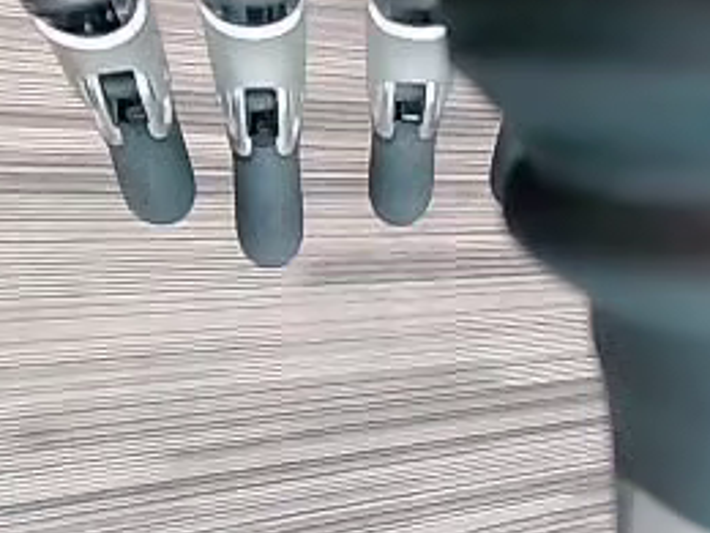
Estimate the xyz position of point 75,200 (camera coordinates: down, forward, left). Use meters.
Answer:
(-0.042, 0.539, 0.185)

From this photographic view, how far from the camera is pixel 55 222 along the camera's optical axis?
0.530m

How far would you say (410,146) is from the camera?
0.163 m

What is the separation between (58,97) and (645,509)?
21.43 inches

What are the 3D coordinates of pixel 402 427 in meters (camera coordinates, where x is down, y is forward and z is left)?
(0.130, 0.651, -0.038)

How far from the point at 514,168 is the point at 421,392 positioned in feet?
2.002

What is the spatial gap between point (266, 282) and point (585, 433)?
0.342 m

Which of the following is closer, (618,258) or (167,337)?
(618,258)

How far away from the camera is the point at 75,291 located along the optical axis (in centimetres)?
52.8

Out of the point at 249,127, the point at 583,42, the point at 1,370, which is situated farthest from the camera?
the point at 1,370

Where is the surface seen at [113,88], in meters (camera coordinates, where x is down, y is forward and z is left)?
(-0.029, 0.138, 0.040)

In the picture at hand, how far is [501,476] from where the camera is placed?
0.694 meters

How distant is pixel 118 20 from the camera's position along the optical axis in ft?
0.403

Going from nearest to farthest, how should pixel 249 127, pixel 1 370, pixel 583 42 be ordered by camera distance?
1. pixel 583 42
2. pixel 249 127
3. pixel 1 370

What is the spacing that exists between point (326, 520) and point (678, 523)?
56.4 centimetres

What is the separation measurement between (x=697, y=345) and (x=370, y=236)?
1.996 feet

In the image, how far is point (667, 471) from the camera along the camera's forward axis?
2.53 inches

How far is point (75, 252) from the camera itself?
0.533 metres

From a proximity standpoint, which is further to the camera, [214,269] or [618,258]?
[214,269]

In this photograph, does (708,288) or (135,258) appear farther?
(135,258)

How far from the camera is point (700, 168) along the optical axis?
0.182ft

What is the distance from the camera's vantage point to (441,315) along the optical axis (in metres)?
0.690

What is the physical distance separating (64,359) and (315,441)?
196 mm
